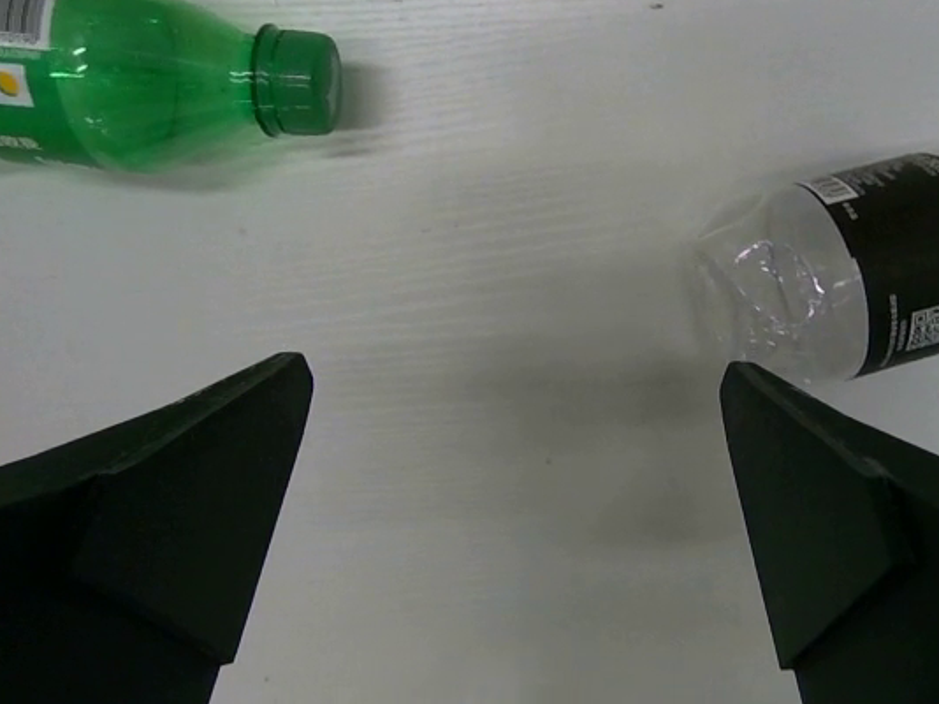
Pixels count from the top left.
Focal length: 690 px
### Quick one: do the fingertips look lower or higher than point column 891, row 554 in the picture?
higher

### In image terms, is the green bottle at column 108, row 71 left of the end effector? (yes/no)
yes

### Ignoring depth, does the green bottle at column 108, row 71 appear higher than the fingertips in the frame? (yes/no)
yes

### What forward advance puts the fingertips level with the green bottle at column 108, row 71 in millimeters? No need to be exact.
78 millimeters

